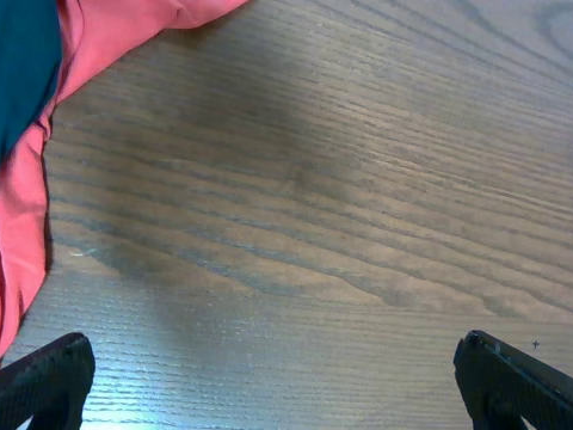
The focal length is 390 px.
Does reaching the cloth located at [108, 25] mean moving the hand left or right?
left
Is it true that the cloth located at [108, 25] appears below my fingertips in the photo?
no
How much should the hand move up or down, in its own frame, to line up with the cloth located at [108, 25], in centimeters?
up 7.3 cm
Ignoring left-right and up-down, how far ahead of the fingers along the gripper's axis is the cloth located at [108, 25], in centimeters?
approximately 16.5 cm
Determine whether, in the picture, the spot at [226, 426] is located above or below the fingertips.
below
